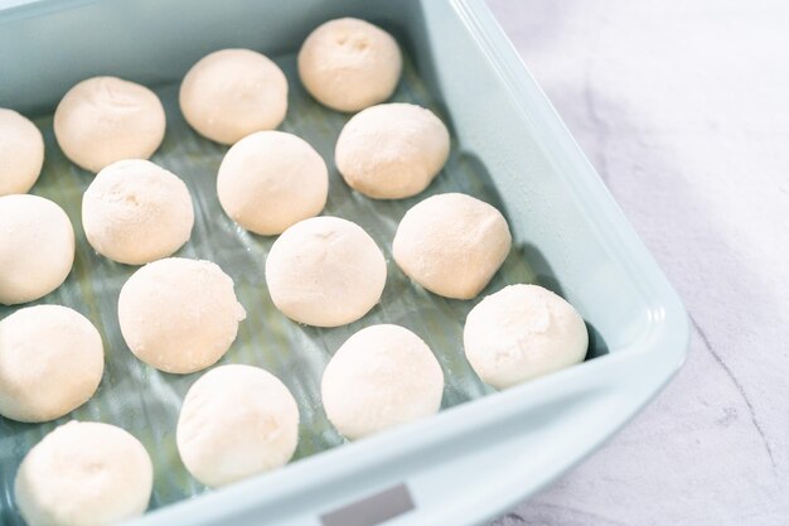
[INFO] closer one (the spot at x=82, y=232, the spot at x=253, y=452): The spot at x=253, y=452.
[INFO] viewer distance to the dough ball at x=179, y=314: 0.53m.
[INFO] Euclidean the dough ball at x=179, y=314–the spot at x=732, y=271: 0.25m.
